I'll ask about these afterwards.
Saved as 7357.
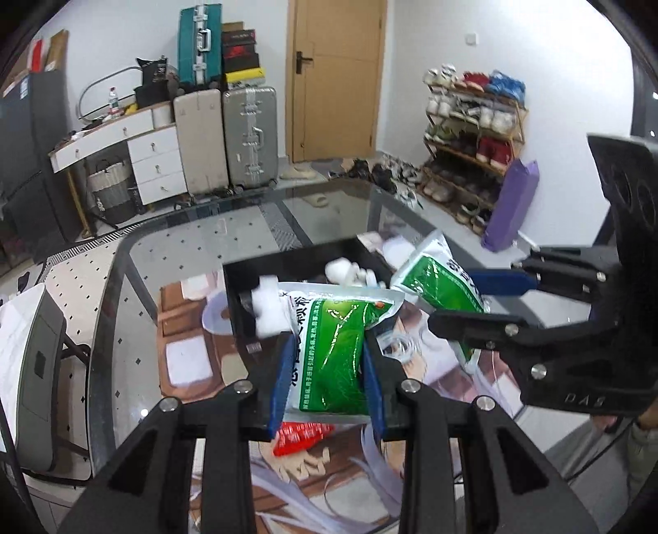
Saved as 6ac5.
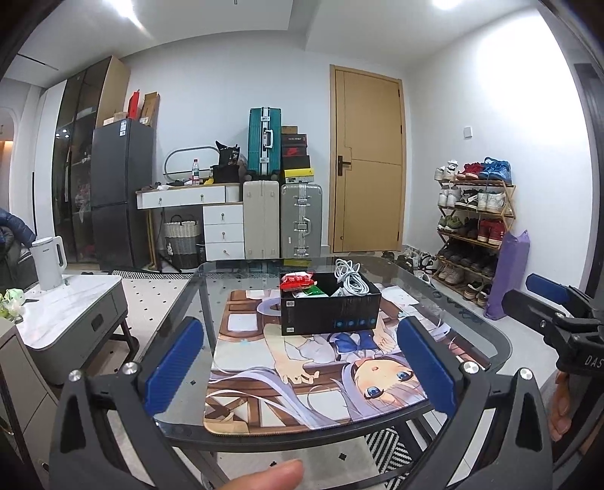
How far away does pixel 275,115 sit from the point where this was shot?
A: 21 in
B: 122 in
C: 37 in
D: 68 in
D
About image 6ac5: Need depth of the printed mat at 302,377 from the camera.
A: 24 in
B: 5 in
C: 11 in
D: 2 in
C
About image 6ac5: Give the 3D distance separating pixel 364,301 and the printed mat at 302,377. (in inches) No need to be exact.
7 in
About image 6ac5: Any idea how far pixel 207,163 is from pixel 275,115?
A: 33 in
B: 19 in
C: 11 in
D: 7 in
A
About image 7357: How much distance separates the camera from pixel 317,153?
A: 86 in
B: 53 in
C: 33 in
A
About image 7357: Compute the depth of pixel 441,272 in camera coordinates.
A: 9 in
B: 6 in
B
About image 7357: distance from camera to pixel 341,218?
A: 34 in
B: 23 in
B
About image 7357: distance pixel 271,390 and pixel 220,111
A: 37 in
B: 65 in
B
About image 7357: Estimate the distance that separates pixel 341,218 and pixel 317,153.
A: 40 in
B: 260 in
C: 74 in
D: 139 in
C
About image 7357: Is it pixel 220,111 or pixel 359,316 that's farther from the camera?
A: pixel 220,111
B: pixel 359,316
A
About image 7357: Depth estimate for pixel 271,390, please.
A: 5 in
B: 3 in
B
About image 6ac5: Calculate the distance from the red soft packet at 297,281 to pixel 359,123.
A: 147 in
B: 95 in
B
